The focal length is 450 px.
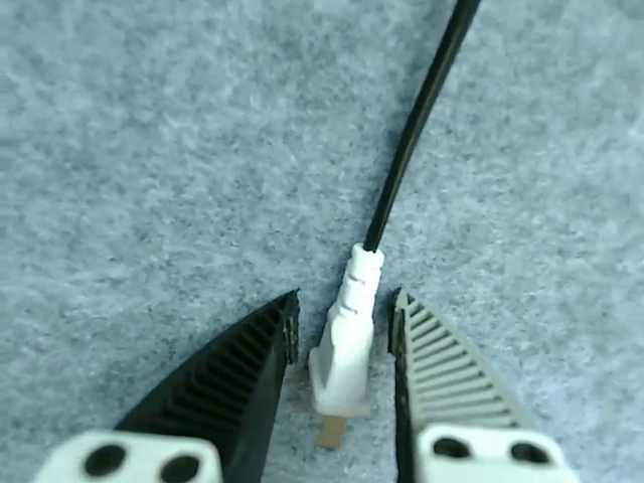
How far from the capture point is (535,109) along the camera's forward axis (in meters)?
0.096

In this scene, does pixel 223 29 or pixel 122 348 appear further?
pixel 122 348

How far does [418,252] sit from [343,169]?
2.9 centimetres

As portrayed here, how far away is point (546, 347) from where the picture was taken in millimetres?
131

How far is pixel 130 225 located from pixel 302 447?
0.089 meters

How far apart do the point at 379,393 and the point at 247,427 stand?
0.061 metres

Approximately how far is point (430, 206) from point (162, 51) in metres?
0.065

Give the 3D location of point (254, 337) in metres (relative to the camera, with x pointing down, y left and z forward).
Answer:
(0.023, 0.016, 0.109)

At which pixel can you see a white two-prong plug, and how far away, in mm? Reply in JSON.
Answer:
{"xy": [341, 356], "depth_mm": 112}

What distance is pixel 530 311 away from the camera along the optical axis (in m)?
0.124

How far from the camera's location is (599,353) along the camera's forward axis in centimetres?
13.4

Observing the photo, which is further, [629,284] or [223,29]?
[629,284]

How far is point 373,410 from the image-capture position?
14.0 centimetres

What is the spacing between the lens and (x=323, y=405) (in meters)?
0.118

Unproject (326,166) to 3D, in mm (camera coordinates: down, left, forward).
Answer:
(-17, -1, 100)

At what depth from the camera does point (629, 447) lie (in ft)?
0.521

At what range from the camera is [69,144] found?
0.094 meters

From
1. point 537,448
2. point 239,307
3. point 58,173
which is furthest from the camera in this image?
point 239,307
